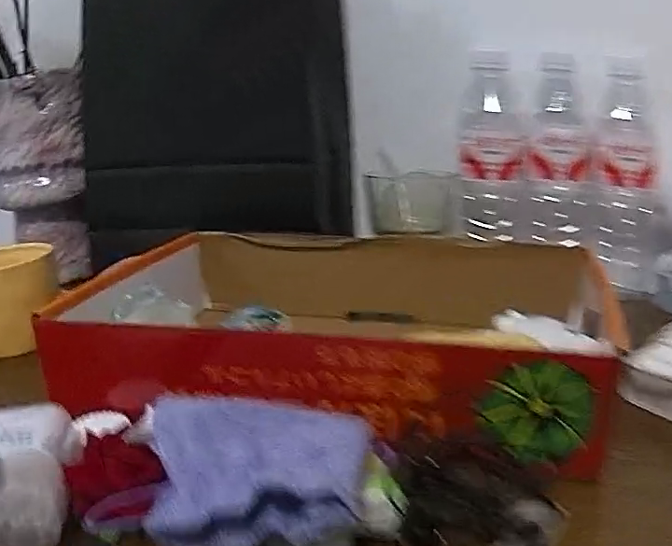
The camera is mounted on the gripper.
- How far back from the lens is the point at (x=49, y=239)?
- 723mm.
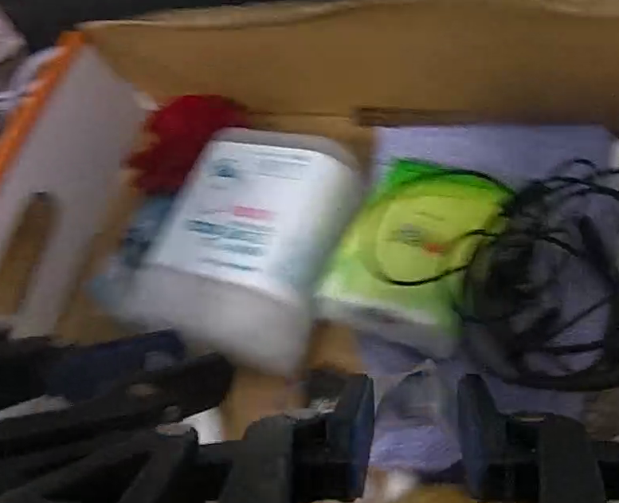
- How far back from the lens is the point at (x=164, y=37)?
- 256mm.
